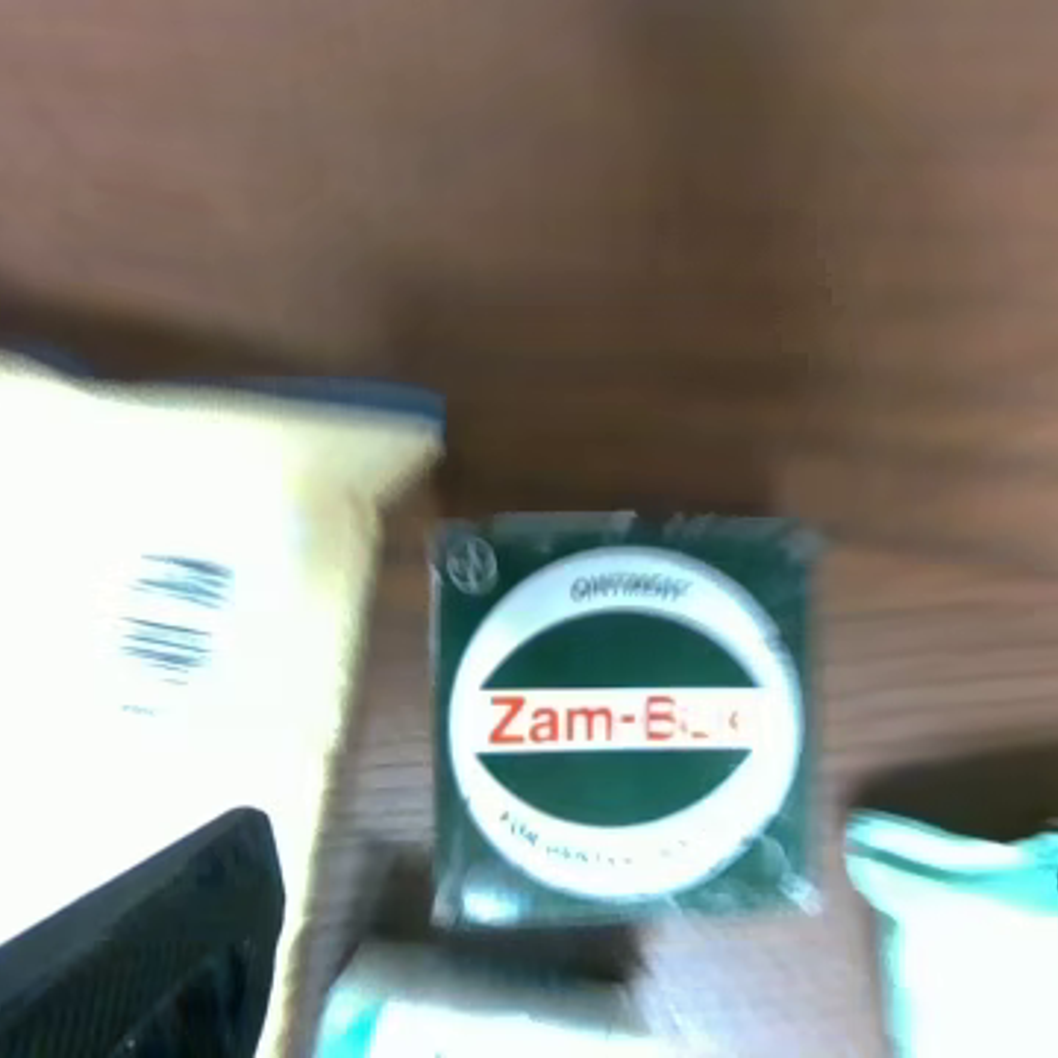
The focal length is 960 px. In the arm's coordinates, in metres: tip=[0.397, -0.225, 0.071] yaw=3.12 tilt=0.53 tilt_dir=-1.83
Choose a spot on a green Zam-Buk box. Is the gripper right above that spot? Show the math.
Green Zam-Buk box: pixel (621, 721)
Going straight down, the gripper lands at: (614, 773)
Error right in the picture ≈ 0.002 m
Error up in the picture ≈ 0.008 m
Picture right, in the arm's axes = (cos(yaw), sin(yaw)) = (cos(3.12), sin(3.12)) = (-1.000, 0.022)
Picture up, in the arm's axes = (-sin(yaw), cos(yaw)) = (-0.022, -1.000)
Move = error right × picture right + error up × picture up = 0.002 × (-1.000, 0.022) + 0.008 × (-0.022, -1.000) = (-0.002, -0.008) m
New position = tip + move = (0.397, -0.225) + (-0.002, -0.008) = (0.395, -0.233) m
Distance to move = √((-0.002)² + (-0.008)²) = 0.008 m
Lined up (within 0.02 m)? 0.008 < 0.02, so yes
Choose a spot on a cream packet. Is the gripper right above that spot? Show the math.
Cream packet: pixel (13, 648)
Going straight down, the gripper lands at: (614, 773)
Error right in the picture ≈ -0.078 m
Error up in the picture ≈ 0.019 m
Picture right, in the arm's axes = (cos(yaw), sin(yaw)) = (cos(3.12), sin(3.12)) = (-1.000, 0.022)
Picture up, in the arm's axes = (-sin(yaw), cos(yaw)) = (-0.022, -1.000)
Move = error right × picture right + error up × picture up = -0.078 × (-1.000, 0.022) + 0.019 × (-0.022, -1.000) = (0.078, -0.021) m
New position = tip + move = (0.397, -0.225) + (0.078, -0.021) = (0.475, -0.246) m
Distance to move = √(0.078² + (-0.021)²) = 0.081 m
Lined up (within 0.02 m)? 0.081 ≥ 0.02, so no
